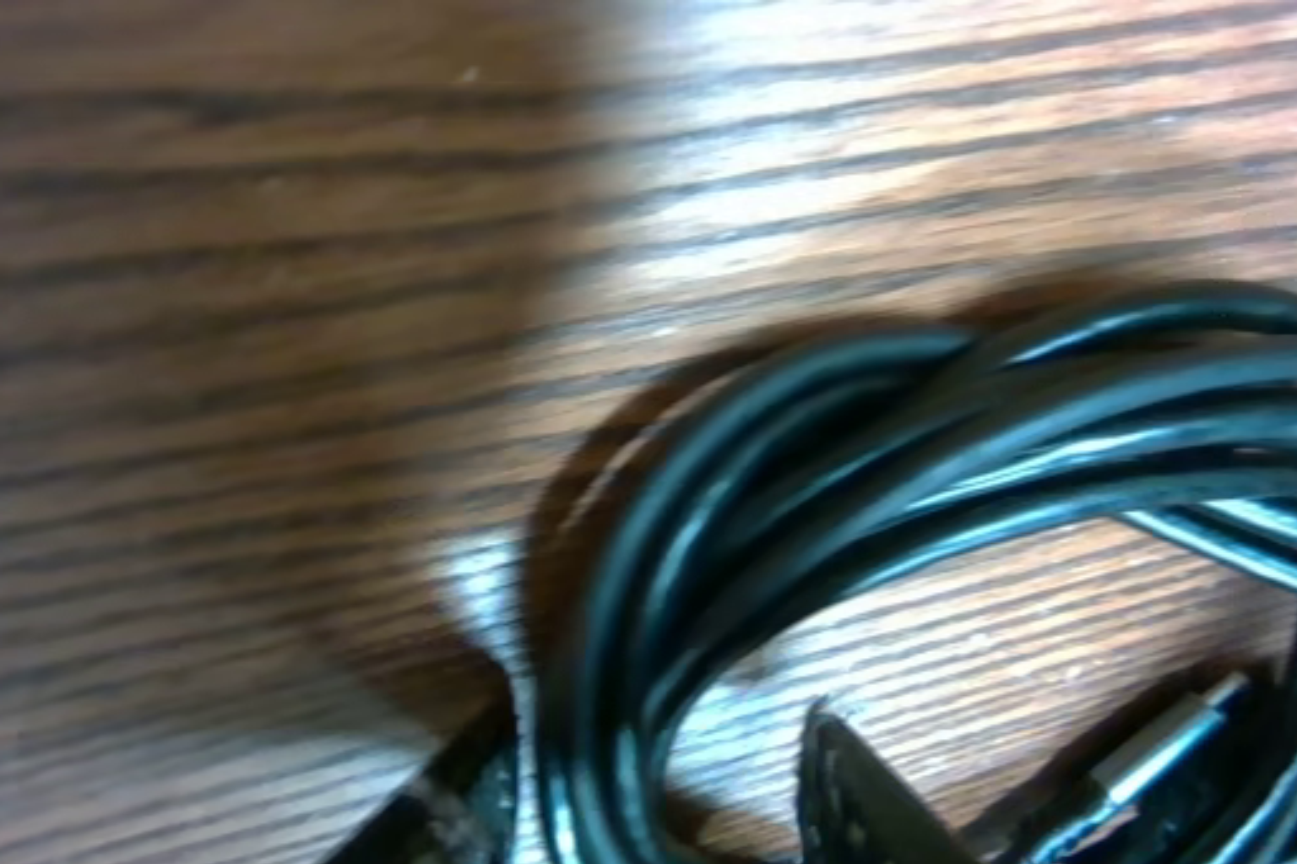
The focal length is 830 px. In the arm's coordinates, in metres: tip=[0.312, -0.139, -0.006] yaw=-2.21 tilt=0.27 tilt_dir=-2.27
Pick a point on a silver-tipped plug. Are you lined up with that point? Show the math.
Silver-tipped plug: pixel (1161, 746)
Where the gripper would land: (661, 748)
Error right in the image ≈ 0.081 m
Error up in the image ≈ -0.024 m
Image right, in the arm's axes = (cos(yaw), sin(yaw)) = (cos(-2.21), sin(-2.21)) = (-0.597, -0.803)
Image up, in the arm's axes = (-sin(yaw), cos(yaw)) = (0.803, -0.597)
Move = error right · image right + error up · image up = 0.081 · (-0.597, -0.803) + (-0.024) · (0.803, -0.597) = (-0.068, -0.051) m
New position = tip + move = (0.312, -0.139) + (-0.068, -0.051) = (0.244, -0.190) m
Length of the move = √((-0.068)² + (-0.051)²) = 0.085 m
Lined up (within 0.02 m)? 0.085 ≥ 0.02, so no
